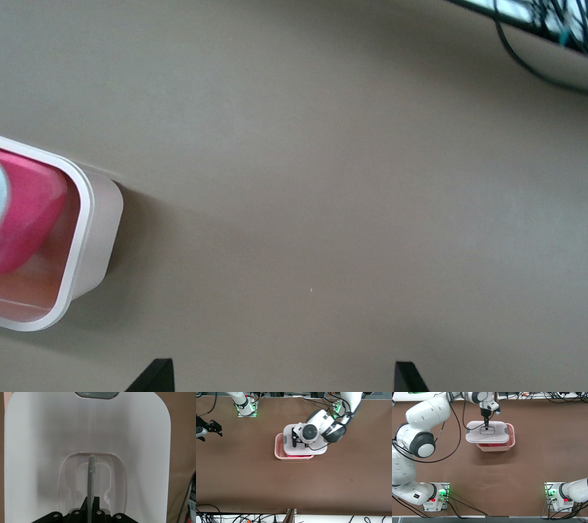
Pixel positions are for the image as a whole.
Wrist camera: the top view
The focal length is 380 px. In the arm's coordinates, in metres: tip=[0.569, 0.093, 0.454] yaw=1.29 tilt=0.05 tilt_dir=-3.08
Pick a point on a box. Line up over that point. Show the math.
Box: at (83, 242)
Going straight down, the gripper lands at: (309, 252)
Gap right in the picture ≈ -0.284 m
Gap up in the picture ≈ 0.031 m
Picture right, in the arm's axes = (cos(yaw), sin(yaw)) = (cos(1.29), sin(1.29)) = (0.277, 0.961)
Picture up, in the arm's axes = (-sin(yaw), cos(yaw)) = (-0.961, 0.277)
Move = gap right * picture right + gap up * picture up = -0.284 * (0.277, 0.961) + 0.031 * (-0.961, 0.277) = (-0.108, -0.264) m
New position = tip + move = (0.569, 0.093) + (-0.108, -0.264) = (0.461, -0.171) m
Length of the move = sqrt((-0.108)^2 + (-0.264)^2) = 0.285 m
Lined up to begin with (within 0.02 m)? 0.285 >= 0.02, so no
